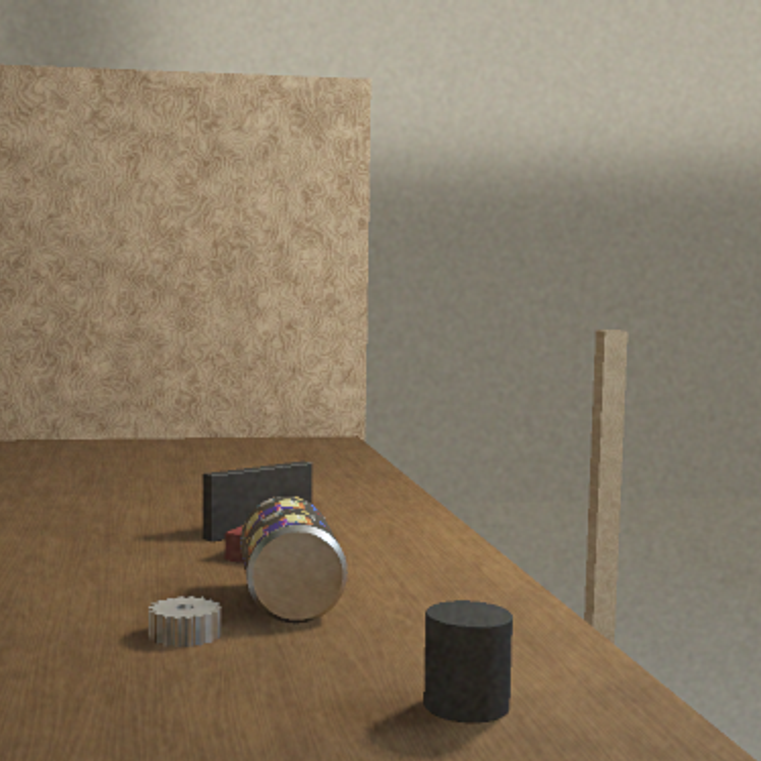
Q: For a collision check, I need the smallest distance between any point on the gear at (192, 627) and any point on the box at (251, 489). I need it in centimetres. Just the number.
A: 24.1
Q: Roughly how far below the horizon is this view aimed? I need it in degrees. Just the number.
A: 6
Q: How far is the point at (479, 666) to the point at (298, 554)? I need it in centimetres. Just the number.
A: 20.5
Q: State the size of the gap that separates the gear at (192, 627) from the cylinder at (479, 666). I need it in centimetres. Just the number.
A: 17.1
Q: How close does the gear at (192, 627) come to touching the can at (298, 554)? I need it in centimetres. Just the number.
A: 2.6
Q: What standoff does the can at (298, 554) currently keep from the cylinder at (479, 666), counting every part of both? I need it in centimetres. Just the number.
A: 14.3
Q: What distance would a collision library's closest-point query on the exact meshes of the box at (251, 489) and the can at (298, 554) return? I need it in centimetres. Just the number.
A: 14.2
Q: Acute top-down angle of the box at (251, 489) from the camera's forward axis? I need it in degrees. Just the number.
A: 48
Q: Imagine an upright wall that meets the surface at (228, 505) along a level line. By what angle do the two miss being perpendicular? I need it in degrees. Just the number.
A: 90
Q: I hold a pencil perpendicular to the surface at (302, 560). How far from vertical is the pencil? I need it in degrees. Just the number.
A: 90
